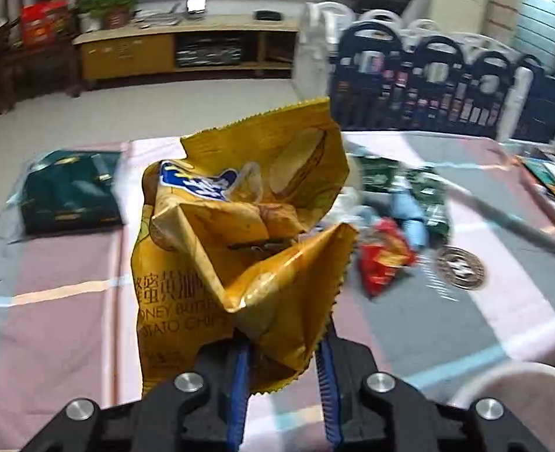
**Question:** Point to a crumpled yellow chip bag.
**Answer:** column 239, row 242

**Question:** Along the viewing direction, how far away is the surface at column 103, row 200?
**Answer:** The camera is 17 inches from the surface at column 103, row 200.

